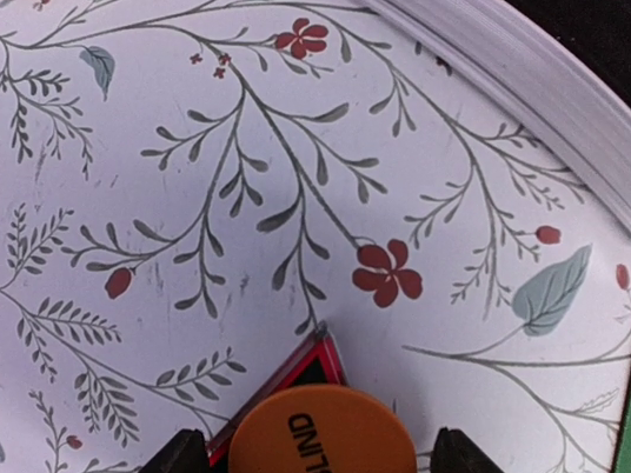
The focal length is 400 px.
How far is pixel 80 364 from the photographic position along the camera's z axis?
0.110 metres

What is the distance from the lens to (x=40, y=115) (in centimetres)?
12.2

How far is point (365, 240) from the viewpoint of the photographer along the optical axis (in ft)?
0.351

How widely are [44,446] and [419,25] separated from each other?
0.611 ft

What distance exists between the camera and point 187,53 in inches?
4.64

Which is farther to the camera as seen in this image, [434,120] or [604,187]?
[434,120]

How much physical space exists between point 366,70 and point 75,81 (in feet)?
0.338

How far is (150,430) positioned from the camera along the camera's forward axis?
106 mm

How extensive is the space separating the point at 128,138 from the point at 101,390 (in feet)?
0.265

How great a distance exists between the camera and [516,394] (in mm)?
99

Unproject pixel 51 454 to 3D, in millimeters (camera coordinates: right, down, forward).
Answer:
(-96, 78, 108)

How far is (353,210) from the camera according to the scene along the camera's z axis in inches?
4.25

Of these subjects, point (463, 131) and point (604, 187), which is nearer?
point (604, 187)

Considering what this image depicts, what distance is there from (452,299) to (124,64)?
0.130 meters

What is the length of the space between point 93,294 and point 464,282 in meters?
0.111

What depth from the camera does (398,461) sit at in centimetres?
8.6

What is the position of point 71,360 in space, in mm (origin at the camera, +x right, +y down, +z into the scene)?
(-80, 40, 111)

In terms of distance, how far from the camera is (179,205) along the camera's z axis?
0.112 m

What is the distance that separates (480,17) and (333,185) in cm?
5.8

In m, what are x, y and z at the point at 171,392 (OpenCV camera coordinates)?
(-0.043, 0.046, 0.107)
